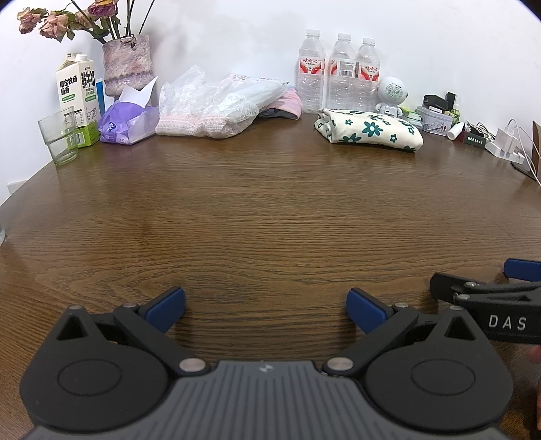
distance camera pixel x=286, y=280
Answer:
17.5cm
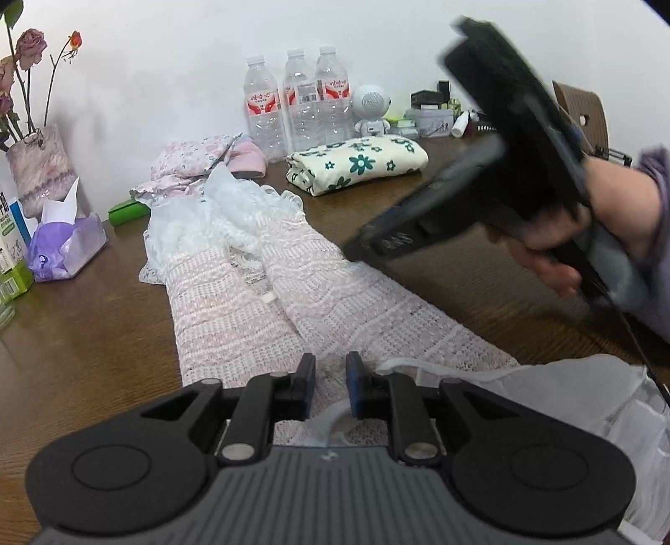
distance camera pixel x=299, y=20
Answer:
47.4cm
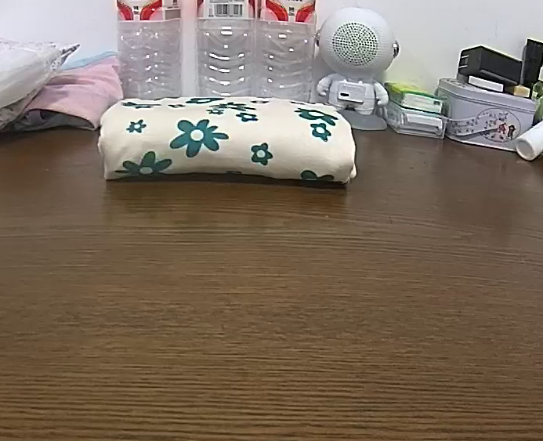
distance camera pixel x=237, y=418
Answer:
19.3cm
